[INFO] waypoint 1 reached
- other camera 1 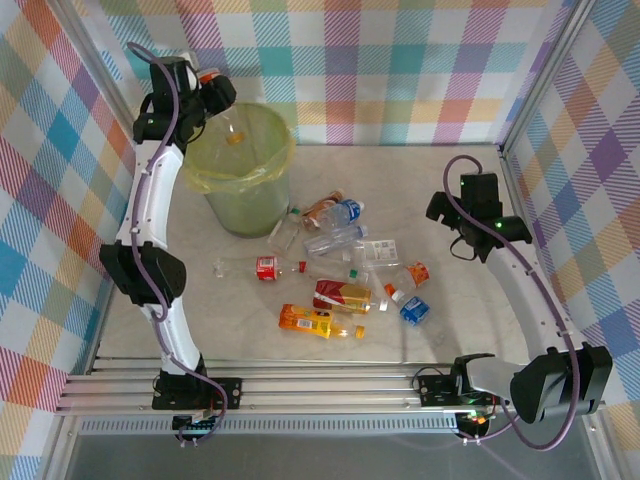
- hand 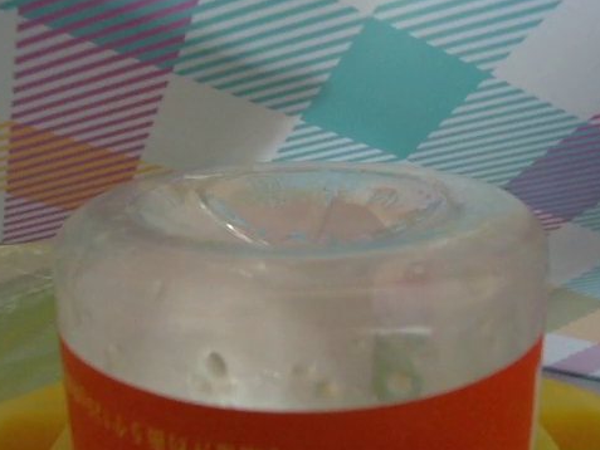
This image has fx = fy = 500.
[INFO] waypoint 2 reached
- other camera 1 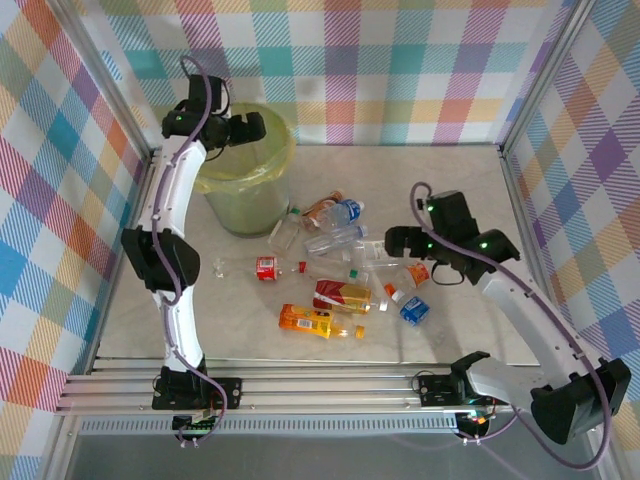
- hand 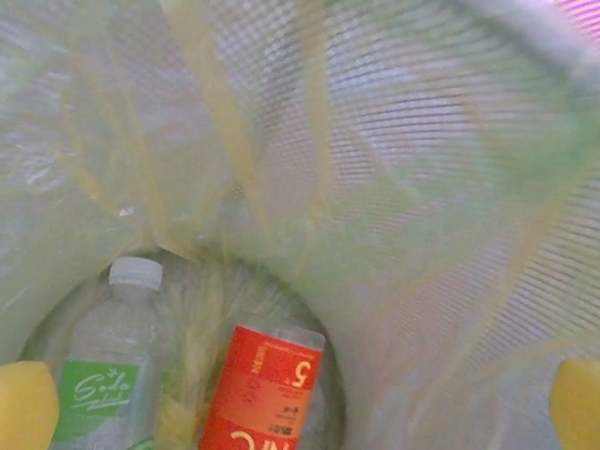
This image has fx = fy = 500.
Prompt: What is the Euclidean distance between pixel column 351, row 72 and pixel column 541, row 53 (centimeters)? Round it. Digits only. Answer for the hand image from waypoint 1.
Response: 11

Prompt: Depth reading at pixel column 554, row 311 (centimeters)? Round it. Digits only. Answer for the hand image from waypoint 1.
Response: 57

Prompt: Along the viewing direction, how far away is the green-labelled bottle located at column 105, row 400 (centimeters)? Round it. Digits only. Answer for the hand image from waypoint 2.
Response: 27

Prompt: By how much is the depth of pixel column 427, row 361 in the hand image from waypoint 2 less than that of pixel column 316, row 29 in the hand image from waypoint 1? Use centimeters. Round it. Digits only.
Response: 4

